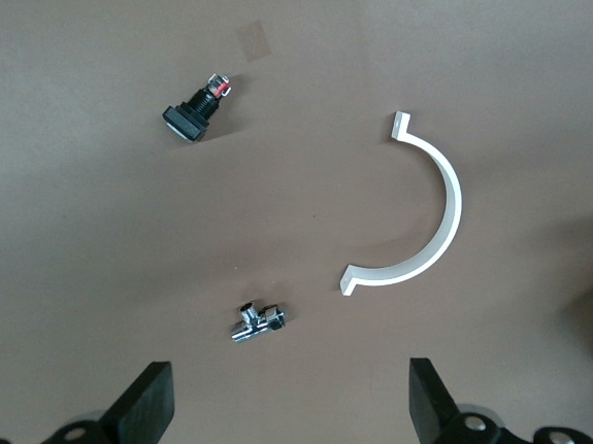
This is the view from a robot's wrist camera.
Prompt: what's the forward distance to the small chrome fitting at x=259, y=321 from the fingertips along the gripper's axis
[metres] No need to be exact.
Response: Looks like 0.26 metres.

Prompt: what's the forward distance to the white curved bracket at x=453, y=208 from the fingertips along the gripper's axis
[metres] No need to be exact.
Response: Looks like 0.24 metres.

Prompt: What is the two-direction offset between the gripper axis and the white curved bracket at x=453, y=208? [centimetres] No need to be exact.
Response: The sideways and vertical offset from the gripper's axis to the white curved bracket at x=453, y=208 is 15 centimetres to the right and 5 centimetres up.

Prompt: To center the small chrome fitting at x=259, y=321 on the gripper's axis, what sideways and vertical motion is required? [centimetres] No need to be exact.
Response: The sideways and vertical offset from the gripper's axis to the small chrome fitting at x=259, y=321 is 5 centimetres to the left and 7 centimetres down.

